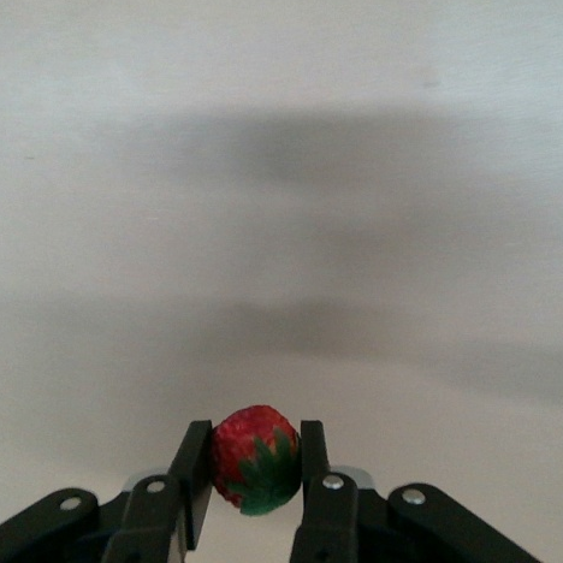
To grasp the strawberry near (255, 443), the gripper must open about 2.6 cm.
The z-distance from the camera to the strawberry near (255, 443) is 13.0 cm.
